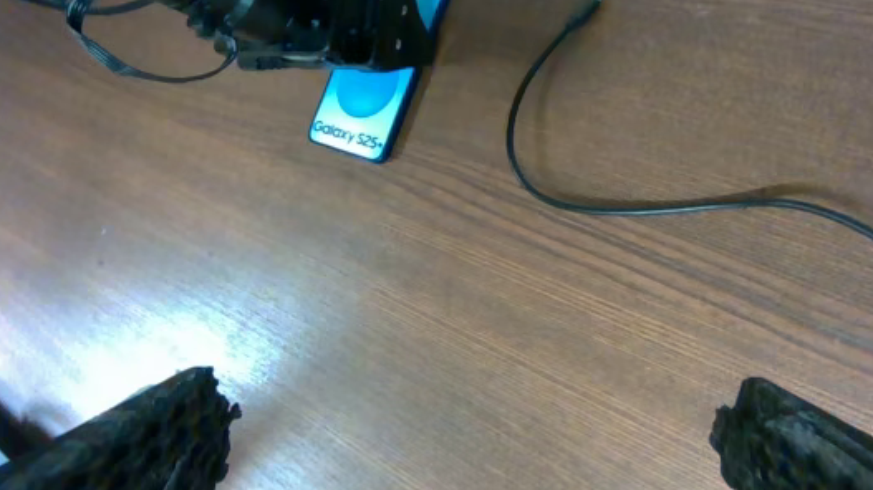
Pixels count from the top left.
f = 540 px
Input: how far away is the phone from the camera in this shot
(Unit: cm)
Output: 39.5cm.
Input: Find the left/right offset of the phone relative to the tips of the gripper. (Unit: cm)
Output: Left by 8.7cm.
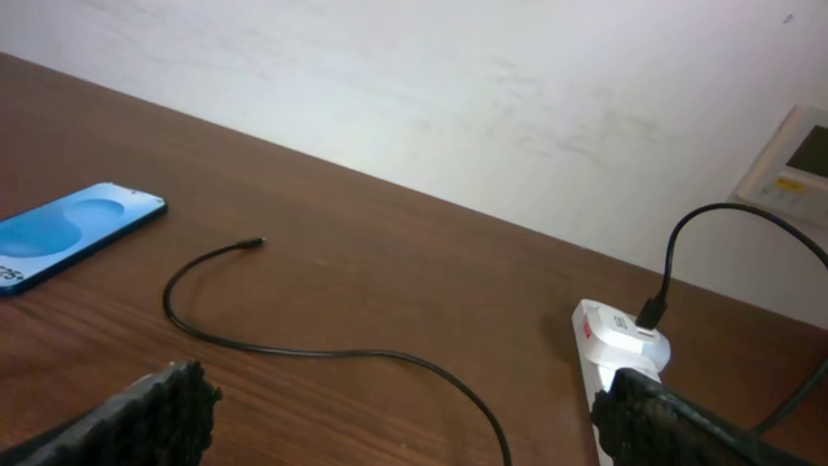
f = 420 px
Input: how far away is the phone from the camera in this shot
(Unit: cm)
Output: 33.7cm.
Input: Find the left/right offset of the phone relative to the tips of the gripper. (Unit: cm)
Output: Left by 29.1cm.
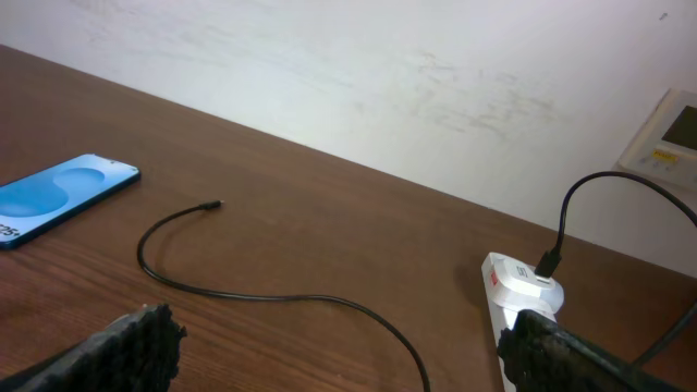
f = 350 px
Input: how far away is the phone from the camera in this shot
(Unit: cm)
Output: 34.3cm.
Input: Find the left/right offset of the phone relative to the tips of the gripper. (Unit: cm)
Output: Left by 29.0cm.
